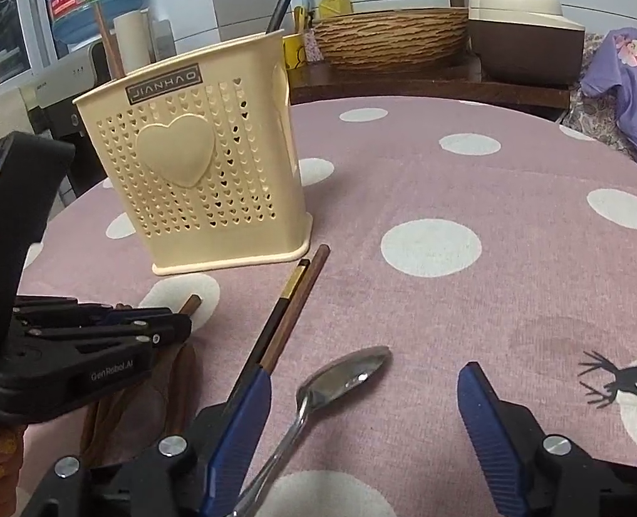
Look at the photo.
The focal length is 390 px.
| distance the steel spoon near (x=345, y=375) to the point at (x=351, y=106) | 50 cm |
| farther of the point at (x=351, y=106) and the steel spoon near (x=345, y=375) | the point at (x=351, y=106) |
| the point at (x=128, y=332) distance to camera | 16 cm |
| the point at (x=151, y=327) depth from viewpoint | 20 cm |
